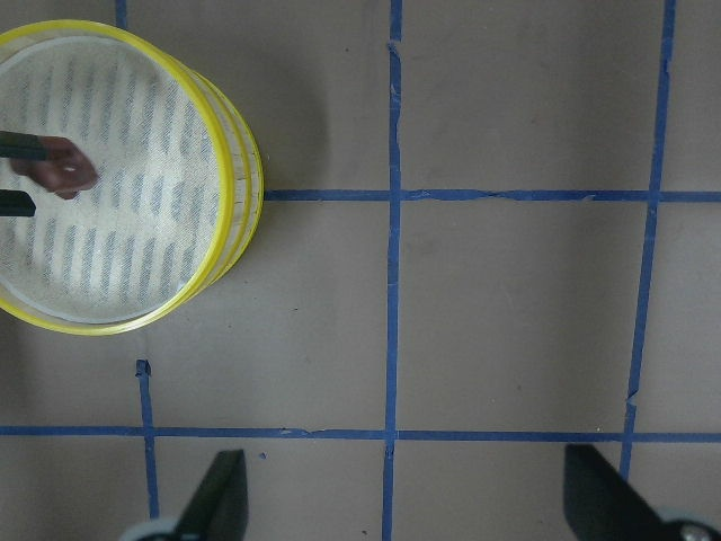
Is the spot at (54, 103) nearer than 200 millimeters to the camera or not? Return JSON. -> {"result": false}
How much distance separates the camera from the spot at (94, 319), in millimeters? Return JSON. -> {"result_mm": 401}
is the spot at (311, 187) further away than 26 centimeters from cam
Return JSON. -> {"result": true}
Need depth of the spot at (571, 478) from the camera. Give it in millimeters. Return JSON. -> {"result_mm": 141}
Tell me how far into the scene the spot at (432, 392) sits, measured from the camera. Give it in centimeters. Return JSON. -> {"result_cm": 51.2}
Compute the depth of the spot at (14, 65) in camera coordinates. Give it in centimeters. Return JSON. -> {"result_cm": 35.6}
